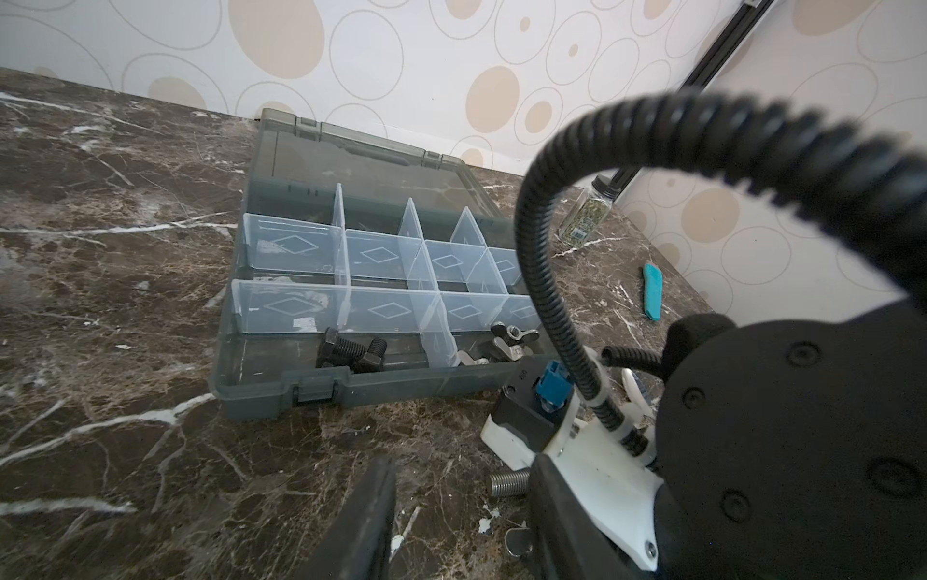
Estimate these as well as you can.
Q: you need to point at the silver screw seen at column 507, row 484 - up or down in your camera picture? Tell me briefly.
A: Looks like down.
Q: Under 20 cm from my fingertips to the containers seen at column 301, row 245? (yes/no)
A: no
Q: What's the lateral misalignment of the silver screw seen at column 507, row 484 relative to the jaws? Tell me briefly.
A: For the silver screw seen at column 507, row 484: 3.7 cm right.
Q: After a 22 cm push forward along its pointing axis, is the end effector still shy of the silver screw seen at column 507, row 484? (yes/no)
A: no
